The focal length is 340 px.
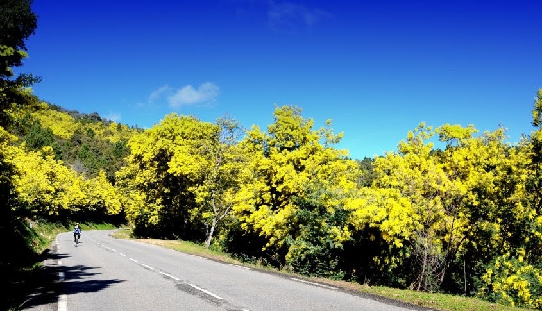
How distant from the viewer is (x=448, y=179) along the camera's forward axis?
47.0 feet

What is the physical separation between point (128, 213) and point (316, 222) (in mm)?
29012

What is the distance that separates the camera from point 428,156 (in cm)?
2391

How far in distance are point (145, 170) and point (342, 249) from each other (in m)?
27.5

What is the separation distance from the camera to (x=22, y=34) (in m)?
14.0

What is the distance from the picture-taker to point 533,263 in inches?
539

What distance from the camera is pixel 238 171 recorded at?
30.6 metres

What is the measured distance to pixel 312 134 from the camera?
2239 cm

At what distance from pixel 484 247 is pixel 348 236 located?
5.35m

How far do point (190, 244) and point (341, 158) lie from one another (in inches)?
628

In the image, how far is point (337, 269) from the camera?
15828 millimetres

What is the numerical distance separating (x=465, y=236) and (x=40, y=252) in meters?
24.5

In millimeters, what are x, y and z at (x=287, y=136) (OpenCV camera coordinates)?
(1065, -1235, 22844)

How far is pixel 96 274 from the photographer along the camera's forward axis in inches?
524

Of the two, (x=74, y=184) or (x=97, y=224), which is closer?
(x=74, y=184)

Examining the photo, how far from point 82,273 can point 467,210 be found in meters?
15.3

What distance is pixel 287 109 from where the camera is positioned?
916 inches

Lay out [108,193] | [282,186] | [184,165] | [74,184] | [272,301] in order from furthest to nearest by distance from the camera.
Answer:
1. [108,193]
2. [74,184]
3. [184,165]
4. [282,186]
5. [272,301]

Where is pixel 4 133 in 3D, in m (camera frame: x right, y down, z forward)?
(-11.21, -0.95, 14.48)

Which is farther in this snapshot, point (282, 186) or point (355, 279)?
point (282, 186)

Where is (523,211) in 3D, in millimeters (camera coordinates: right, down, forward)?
(9850, 2200, 13406)

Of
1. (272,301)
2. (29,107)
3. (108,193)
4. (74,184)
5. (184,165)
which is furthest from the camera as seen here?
(108,193)

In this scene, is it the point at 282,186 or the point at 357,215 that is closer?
the point at 357,215
